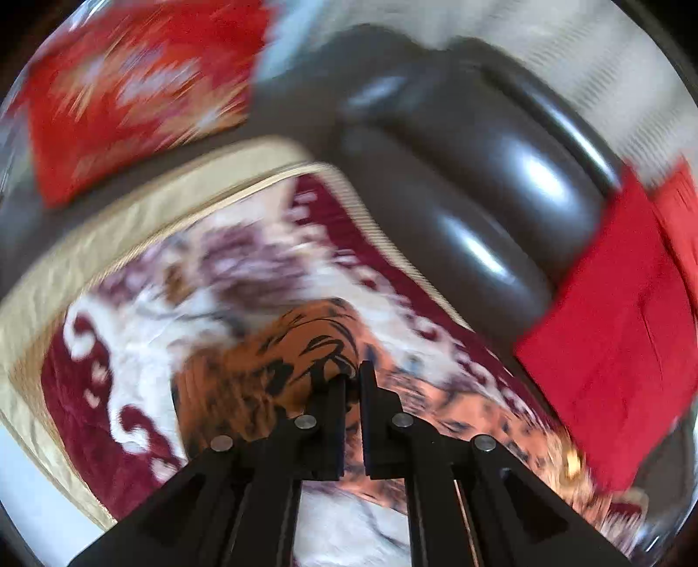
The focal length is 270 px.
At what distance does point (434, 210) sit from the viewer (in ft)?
1.18

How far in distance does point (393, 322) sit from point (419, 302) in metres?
0.07

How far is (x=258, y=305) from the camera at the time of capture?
0.24 m

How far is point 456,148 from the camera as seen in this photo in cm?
37.0

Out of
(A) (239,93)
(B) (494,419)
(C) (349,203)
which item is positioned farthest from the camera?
(C) (349,203)

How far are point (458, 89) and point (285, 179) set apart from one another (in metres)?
0.36

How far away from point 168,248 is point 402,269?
0.30m

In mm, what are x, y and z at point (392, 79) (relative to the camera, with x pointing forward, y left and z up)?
(390, -87, 435)

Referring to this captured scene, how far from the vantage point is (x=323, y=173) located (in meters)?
0.34

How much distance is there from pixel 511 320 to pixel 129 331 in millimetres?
471

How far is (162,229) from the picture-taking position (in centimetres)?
21.2

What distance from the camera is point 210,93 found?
0.18 meters

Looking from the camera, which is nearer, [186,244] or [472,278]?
[186,244]

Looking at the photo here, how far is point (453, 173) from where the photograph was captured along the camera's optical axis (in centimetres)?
38.4

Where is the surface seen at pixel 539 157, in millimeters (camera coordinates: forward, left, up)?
(330, -336, 249)

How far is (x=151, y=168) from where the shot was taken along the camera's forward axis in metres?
0.19

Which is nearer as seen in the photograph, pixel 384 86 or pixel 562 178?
pixel 562 178

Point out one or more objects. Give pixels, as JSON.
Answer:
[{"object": "red cushion", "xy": [610, 349]}, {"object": "red printed bag", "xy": [131, 87]}]
